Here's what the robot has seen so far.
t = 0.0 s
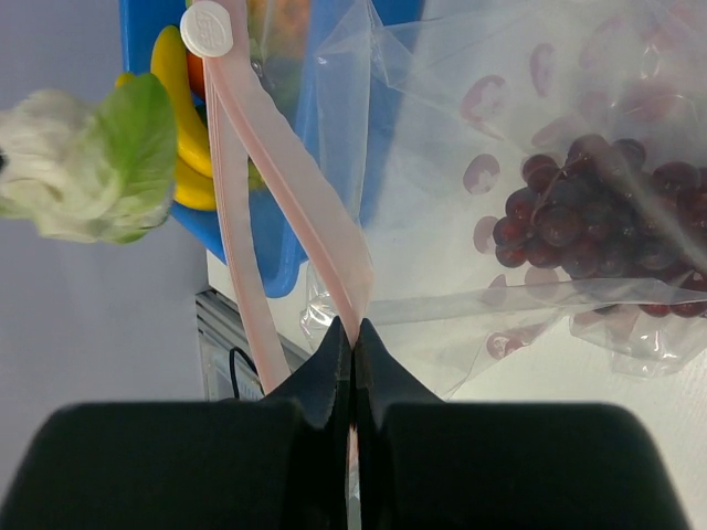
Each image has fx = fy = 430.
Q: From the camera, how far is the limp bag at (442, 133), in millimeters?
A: Approximately 350 mm
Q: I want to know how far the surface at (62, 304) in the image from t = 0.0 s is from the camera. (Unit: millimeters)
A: Approximately 621 mm
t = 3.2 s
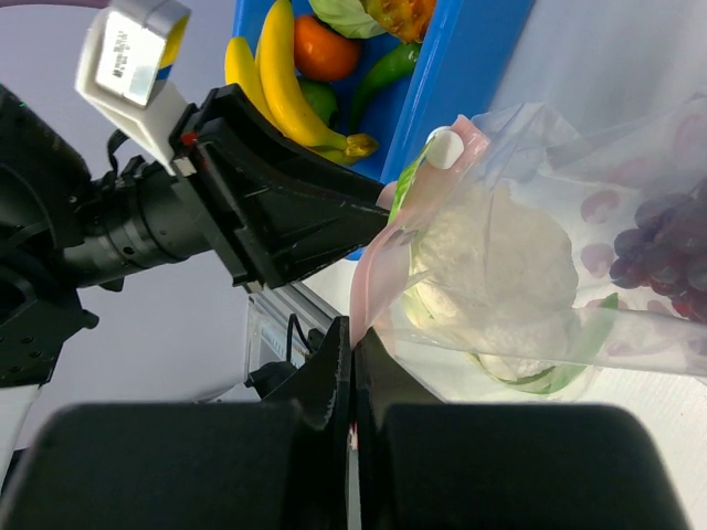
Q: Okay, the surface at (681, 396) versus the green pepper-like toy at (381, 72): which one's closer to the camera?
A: The surface at (681, 396)
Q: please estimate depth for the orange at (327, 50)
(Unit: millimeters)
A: Approximately 458 mm
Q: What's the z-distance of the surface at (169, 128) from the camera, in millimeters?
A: Approximately 210 mm
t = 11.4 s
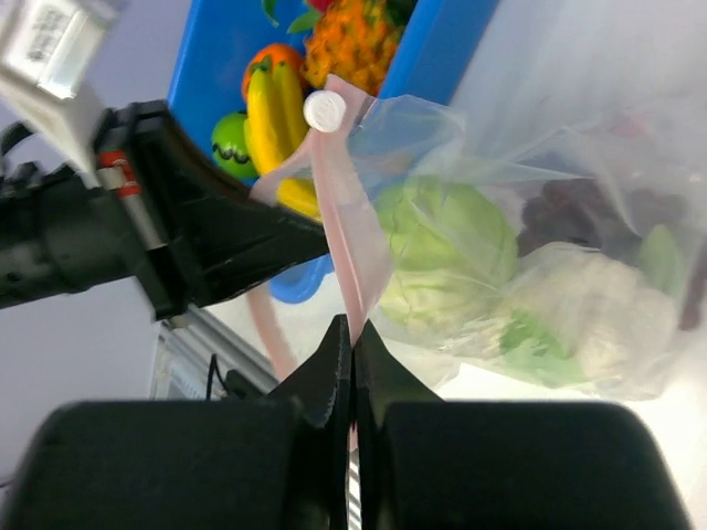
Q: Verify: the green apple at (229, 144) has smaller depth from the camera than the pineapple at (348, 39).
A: Nope
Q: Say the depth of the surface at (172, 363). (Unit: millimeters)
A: Approximately 767 mm
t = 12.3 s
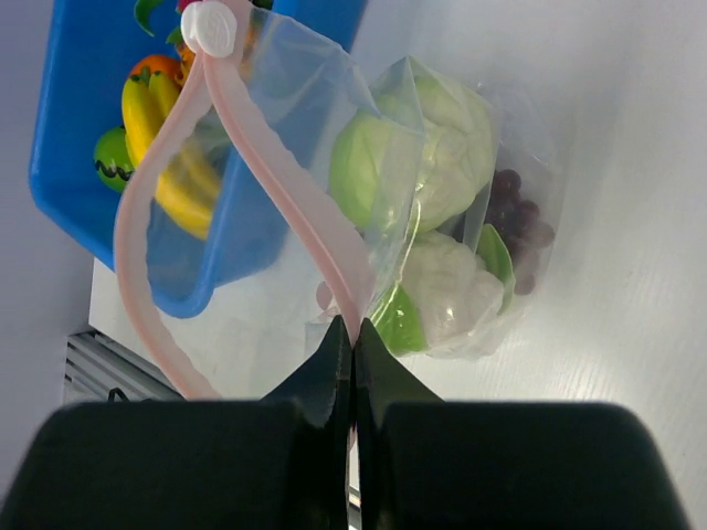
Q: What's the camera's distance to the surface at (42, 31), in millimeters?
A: Approximately 556 mm
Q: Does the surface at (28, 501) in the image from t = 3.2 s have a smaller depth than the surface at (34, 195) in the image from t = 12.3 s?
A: Yep
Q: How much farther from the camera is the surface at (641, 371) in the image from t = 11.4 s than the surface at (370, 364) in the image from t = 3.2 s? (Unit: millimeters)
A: 223 mm
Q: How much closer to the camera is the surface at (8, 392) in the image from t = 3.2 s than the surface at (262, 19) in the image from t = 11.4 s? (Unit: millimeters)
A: 240 mm
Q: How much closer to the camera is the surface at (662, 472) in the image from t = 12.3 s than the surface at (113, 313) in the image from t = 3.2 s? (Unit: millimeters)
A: 655 mm
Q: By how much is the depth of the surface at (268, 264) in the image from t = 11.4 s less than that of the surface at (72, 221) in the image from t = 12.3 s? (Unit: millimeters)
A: 225 mm
